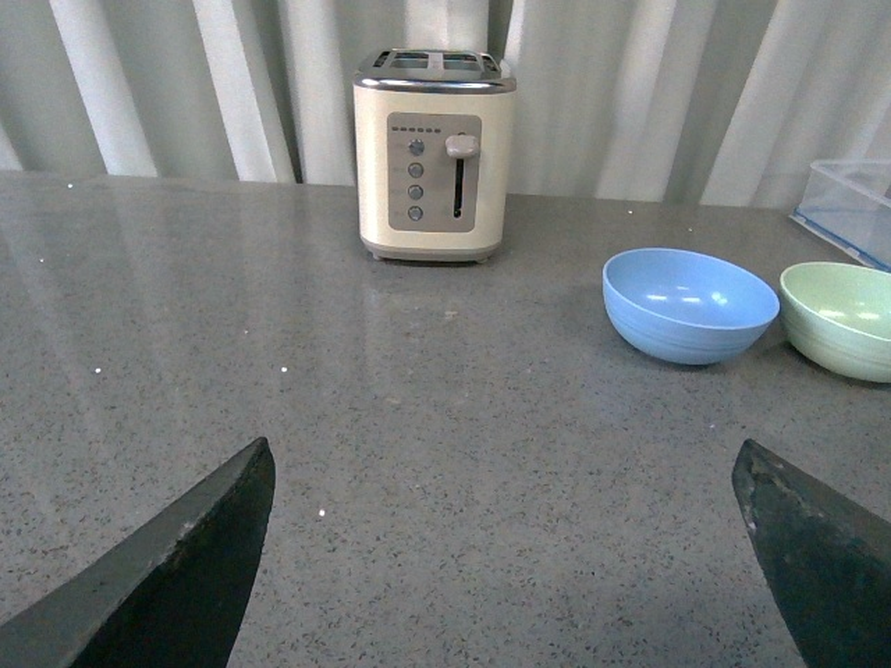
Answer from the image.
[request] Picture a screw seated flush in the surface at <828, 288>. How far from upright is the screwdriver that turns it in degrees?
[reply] 59
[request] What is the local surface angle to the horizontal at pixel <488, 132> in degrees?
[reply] 90
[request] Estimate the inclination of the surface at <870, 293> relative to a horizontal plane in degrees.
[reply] 57
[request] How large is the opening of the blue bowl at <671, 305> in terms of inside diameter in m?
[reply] 0.13
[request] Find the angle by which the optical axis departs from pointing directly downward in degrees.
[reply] 59
